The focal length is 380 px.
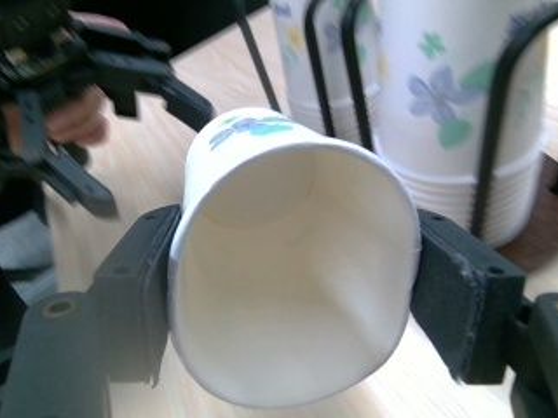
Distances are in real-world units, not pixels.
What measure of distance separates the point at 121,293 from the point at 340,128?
206 mm

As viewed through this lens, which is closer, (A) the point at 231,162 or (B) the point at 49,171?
(A) the point at 231,162

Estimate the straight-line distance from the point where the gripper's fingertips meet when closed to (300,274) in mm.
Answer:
20

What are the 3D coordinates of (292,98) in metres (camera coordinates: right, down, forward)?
(0.008, -0.074, 0.253)

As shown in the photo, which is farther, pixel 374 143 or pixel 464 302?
pixel 374 143

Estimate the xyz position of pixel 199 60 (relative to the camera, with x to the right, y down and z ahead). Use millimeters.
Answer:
(-104, -196, 491)

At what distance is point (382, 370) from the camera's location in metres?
0.181

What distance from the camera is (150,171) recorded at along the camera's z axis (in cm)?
34.9

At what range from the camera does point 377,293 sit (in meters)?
0.098

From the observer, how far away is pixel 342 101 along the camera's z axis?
0.770 feet

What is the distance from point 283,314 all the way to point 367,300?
0.081 ft

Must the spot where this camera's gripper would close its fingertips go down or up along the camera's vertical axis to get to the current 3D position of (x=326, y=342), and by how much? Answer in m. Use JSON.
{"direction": "down", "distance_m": 0.028}

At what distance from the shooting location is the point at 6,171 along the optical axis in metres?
0.182

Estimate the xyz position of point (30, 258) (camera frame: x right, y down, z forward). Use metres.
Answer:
(-0.829, 0.166, 1.210)

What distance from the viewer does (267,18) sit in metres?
0.517

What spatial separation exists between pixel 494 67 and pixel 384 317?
0.086 meters

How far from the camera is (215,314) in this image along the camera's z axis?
9.7 cm

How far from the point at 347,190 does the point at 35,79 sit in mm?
194

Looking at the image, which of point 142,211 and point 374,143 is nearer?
point 374,143

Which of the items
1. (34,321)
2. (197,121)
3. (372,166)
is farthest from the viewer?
(197,121)

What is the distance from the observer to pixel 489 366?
0.074 meters

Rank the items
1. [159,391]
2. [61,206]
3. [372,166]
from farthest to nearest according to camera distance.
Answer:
[61,206], [159,391], [372,166]

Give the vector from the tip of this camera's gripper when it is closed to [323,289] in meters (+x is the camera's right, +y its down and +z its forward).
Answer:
(0.011, 0.018, 0.002)

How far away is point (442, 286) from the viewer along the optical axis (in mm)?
81

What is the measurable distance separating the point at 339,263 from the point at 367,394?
93mm

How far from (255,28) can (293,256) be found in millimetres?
457

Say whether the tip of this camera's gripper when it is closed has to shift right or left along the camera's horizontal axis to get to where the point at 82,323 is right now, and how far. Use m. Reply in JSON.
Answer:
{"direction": "left", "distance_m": 0.033}
